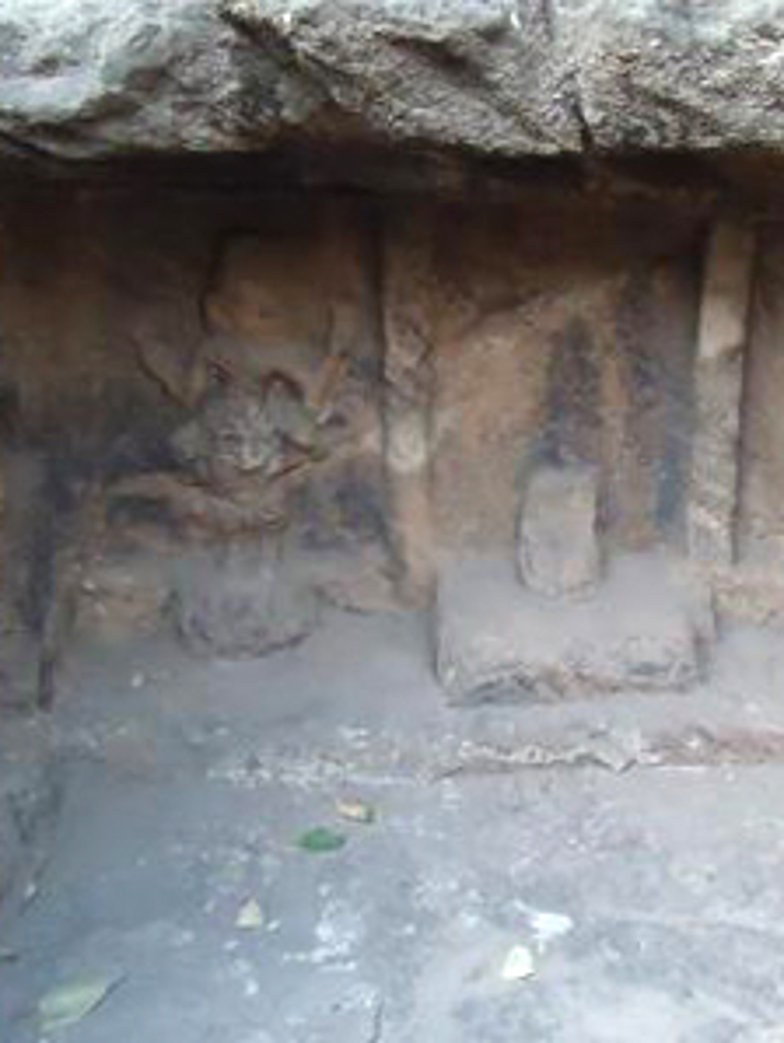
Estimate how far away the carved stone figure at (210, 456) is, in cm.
281.6
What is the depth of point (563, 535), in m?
2.88
